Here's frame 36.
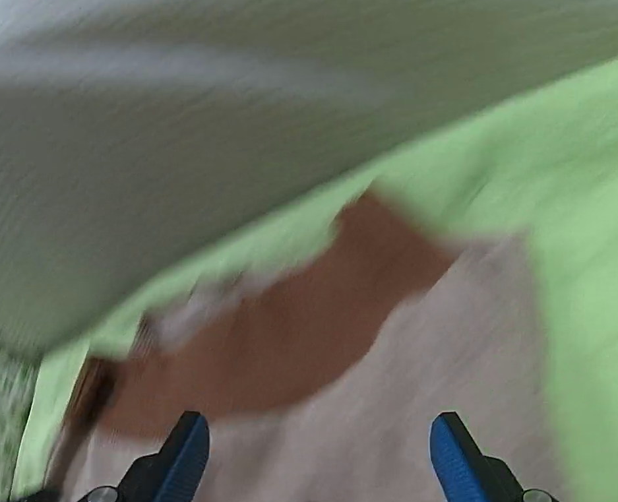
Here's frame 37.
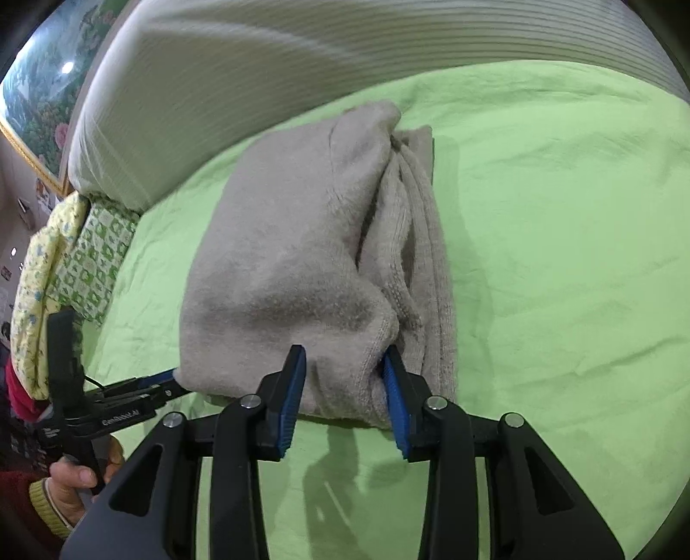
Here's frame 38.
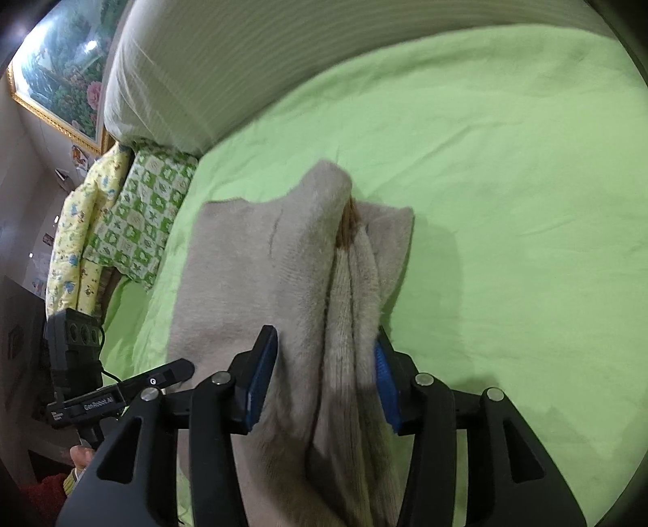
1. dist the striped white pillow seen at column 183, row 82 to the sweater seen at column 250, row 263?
roughly 30 cm
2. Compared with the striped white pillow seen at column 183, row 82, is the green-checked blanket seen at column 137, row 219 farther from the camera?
yes
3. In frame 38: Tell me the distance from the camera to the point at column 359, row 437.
roughly 10 cm
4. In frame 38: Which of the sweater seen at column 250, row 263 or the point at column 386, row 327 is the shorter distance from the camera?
the point at column 386, row 327
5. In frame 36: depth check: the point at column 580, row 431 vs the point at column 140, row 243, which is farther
the point at column 140, row 243
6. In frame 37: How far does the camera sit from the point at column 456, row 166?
roughly 20 cm
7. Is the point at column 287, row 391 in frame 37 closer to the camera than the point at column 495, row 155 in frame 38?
yes
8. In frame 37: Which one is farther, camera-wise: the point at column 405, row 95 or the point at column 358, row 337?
the point at column 405, row 95
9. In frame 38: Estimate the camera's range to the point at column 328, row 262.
roughly 13 cm
